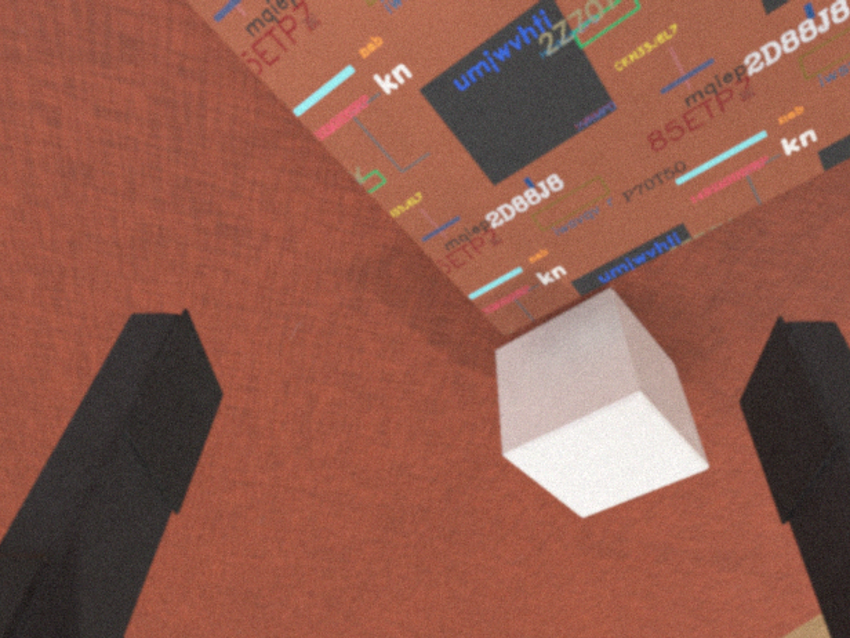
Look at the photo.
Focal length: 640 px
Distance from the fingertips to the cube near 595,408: 0.11 metres.
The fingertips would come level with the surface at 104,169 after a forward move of 0.10 metres.
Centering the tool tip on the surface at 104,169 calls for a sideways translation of 0.13 metres left.
